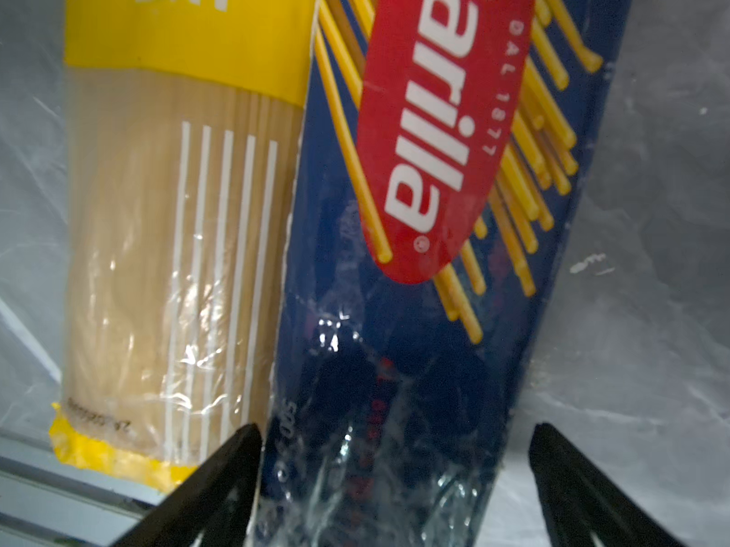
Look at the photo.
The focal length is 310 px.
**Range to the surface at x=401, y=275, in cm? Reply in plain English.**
The camera sees the surface at x=401, y=275 at a depth of 6.8 cm.

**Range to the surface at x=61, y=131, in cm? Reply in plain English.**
The camera sees the surface at x=61, y=131 at a depth of 12.9 cm.

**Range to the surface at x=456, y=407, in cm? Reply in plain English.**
The camera sees the surface at x=456, y=407 at a depth of 7.5 cm.

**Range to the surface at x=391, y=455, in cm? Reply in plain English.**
The camera sees the surface at x=391, y=455 at a depth of 7.8 cm.

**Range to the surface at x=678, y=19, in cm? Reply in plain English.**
The camera sees the surface at x=678, y=19 at a depth of 7.9 cm.

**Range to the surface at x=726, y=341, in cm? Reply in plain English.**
The camera sees the surface at x=726, y=341 at a depth of 9.0 cm.

